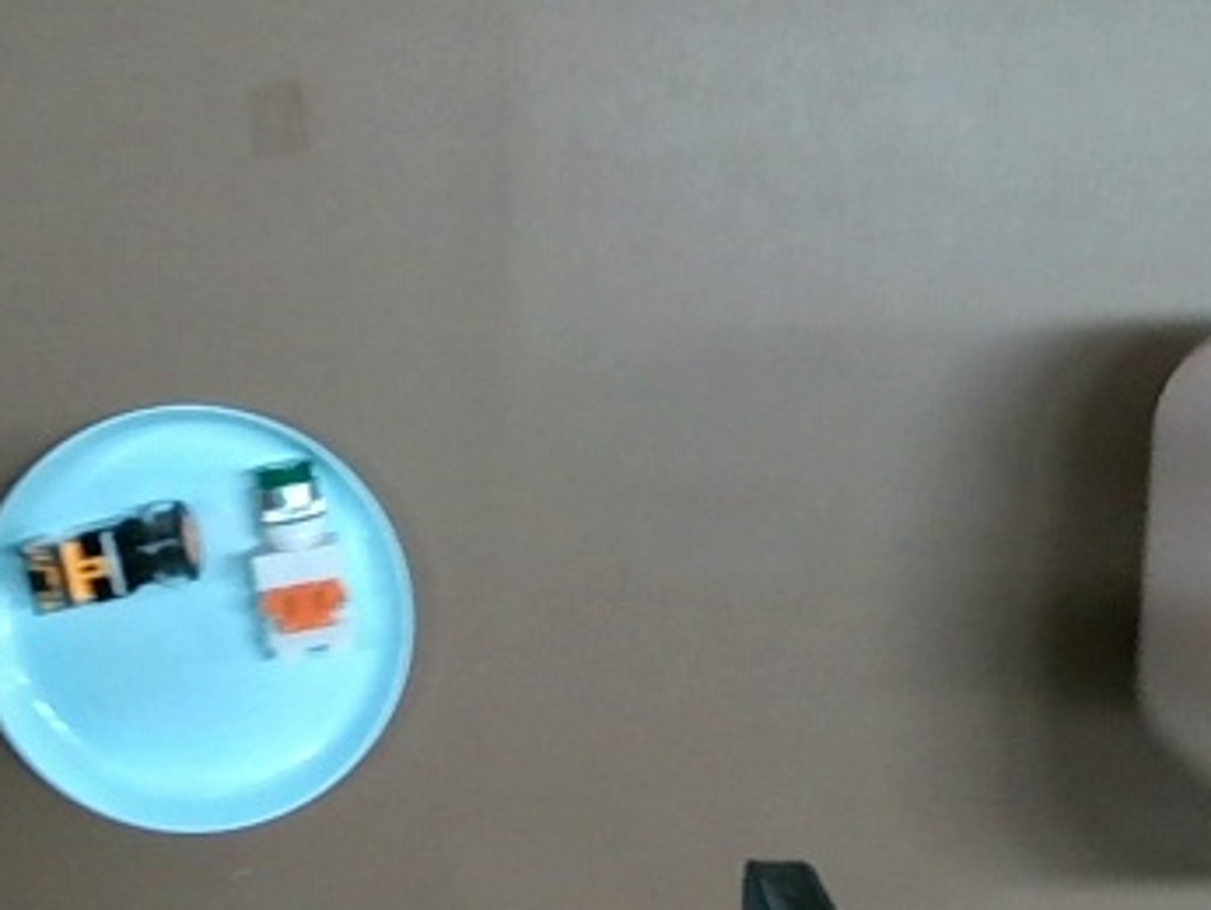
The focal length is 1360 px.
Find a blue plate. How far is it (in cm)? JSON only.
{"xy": [148, 701], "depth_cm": 58.5}
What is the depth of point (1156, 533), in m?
0.576
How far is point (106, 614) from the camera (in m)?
0.580
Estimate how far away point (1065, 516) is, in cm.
59.6
